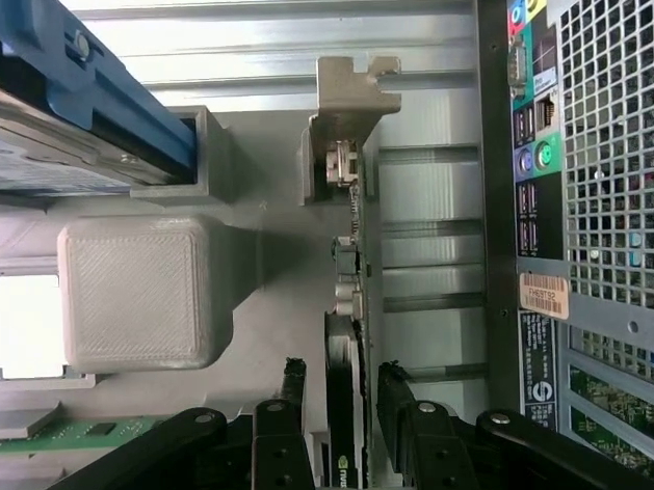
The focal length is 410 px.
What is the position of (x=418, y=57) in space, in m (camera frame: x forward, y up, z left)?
(0.220, 0.101, -0.049)

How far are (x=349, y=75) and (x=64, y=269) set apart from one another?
7.0 cm

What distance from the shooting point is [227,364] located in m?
0.213

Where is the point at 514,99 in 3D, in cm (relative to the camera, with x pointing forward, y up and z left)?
(19.6, 7.0, -9.0)

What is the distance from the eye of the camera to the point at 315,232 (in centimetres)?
21.4

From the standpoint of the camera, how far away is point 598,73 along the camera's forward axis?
144 millimetres

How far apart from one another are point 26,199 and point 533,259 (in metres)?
0.242

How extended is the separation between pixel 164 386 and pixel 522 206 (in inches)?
7.96

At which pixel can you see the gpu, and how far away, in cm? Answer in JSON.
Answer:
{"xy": [356, 256], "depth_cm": 14.2}

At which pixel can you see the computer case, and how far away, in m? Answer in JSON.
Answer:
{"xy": [607, 205], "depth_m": 0.145}

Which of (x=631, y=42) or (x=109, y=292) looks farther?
(x=631, y=42)

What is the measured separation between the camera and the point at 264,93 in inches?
8.58

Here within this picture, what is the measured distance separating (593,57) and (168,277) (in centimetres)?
16.2

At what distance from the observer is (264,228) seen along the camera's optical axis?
0.699 ft

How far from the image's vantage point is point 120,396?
209 mm

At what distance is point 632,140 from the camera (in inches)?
5.21

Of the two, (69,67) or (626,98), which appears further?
(626,98)

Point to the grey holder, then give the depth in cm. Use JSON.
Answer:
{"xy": [138, 291], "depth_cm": 7.1}

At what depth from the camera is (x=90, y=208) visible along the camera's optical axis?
20.7 cm

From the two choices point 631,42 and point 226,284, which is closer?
point 226,284
